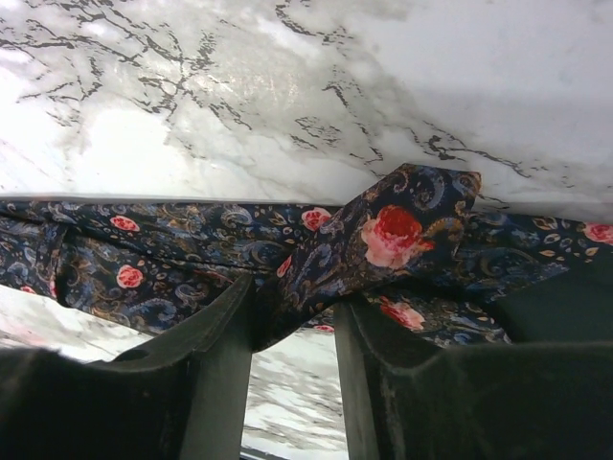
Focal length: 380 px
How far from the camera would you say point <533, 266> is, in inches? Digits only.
5
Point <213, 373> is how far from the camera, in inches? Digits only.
3
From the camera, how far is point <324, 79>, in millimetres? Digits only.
105
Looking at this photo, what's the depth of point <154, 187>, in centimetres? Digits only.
15
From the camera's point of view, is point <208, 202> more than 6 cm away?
yes
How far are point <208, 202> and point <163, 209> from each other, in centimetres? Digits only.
2
